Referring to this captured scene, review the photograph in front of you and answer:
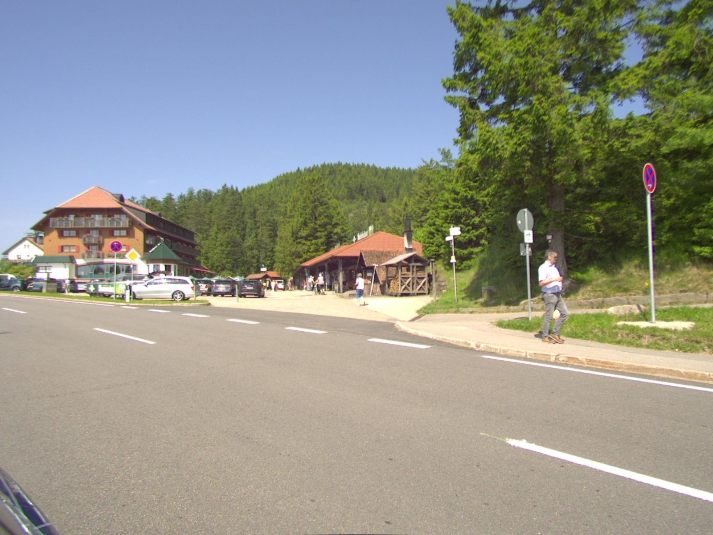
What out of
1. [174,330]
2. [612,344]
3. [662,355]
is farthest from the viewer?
[174,330]

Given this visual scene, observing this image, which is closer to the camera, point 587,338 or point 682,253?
point 587,338

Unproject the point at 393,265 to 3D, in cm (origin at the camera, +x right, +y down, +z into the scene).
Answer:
(266, -13, 3208)

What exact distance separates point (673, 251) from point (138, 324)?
54.1ft

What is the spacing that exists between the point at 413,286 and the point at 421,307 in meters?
8.64

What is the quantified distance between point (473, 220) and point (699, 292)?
14937mm

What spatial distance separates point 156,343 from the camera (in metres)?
9.45

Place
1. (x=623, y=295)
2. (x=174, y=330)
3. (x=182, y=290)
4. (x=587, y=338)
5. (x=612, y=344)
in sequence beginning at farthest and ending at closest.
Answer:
1. (x=182, y=290)
2. (x=623, y=295)
3. (x=174, y=330)
4. (x=587, y=338)
5. (x=612, y=344)

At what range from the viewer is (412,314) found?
18263 millimetres

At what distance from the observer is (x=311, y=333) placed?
1065 centimetres

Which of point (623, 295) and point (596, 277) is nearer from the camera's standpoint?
point (623, 295)

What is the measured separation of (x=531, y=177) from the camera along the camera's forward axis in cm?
1384

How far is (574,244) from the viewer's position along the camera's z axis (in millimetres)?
16018

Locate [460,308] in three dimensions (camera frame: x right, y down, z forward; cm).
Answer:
(406, 154, 1725)

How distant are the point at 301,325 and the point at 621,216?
10.7 m

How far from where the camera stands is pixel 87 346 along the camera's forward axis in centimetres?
916

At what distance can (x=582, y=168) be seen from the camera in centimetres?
1380

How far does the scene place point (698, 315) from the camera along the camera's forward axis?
29.0 ft

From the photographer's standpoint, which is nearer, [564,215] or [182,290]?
[564,215]

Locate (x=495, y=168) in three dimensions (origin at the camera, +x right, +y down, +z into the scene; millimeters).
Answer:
(4196, -2908, 13389)

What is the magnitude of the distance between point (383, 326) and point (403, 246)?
83.3 feet

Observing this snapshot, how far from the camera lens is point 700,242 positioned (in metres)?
13.6

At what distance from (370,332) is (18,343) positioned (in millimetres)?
7877
